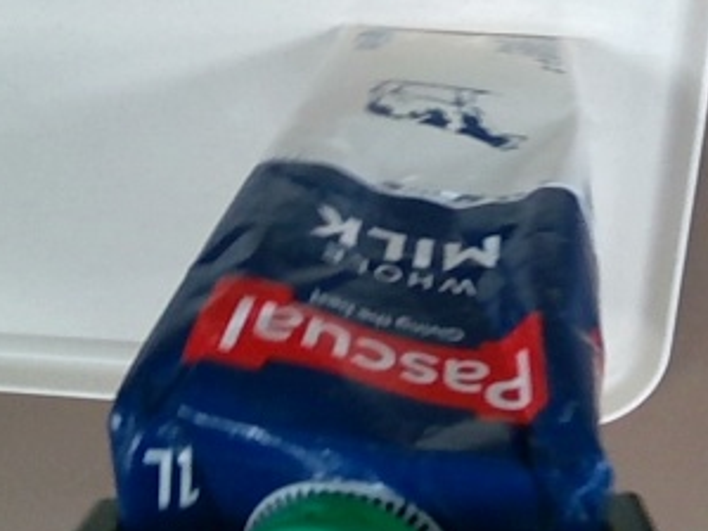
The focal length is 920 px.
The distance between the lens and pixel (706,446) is 13.7 inches.
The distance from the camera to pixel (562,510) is 4.8 inches.
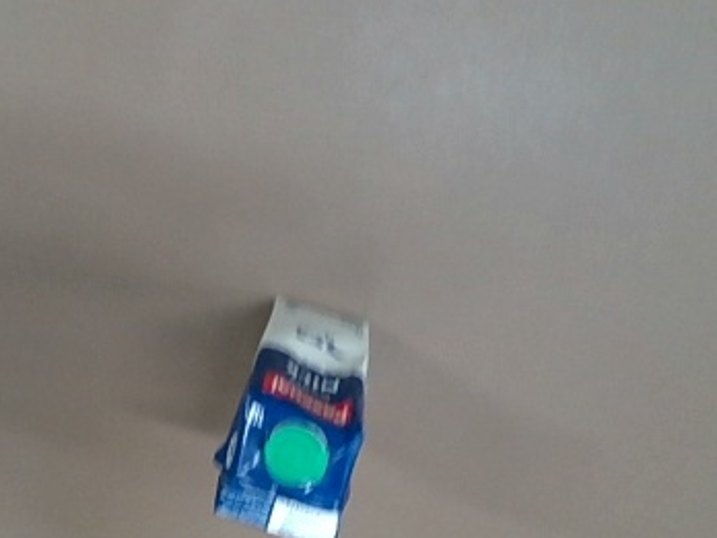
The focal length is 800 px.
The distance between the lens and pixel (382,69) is 23.1 inches.
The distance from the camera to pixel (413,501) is 25.9 inches.
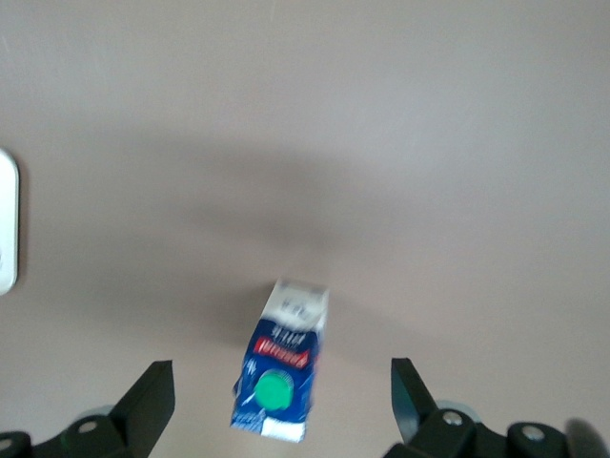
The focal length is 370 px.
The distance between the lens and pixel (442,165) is 18.7 inches.
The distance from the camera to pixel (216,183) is 19.9 inches.
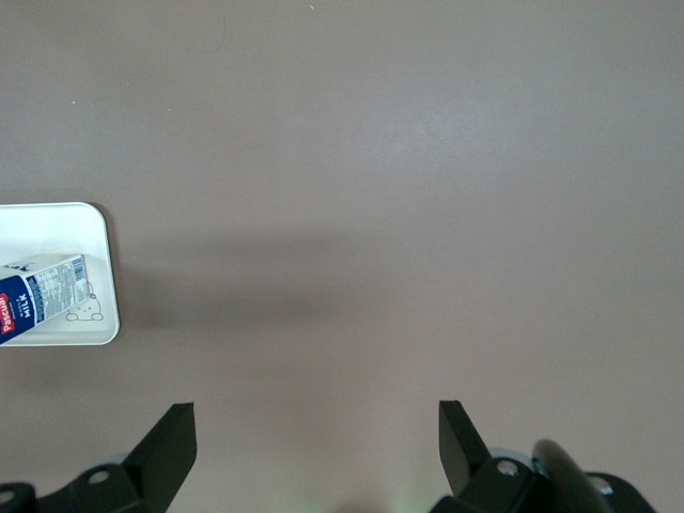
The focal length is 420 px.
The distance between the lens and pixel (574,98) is 21.4 inches.
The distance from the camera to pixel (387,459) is 26.1 inches.
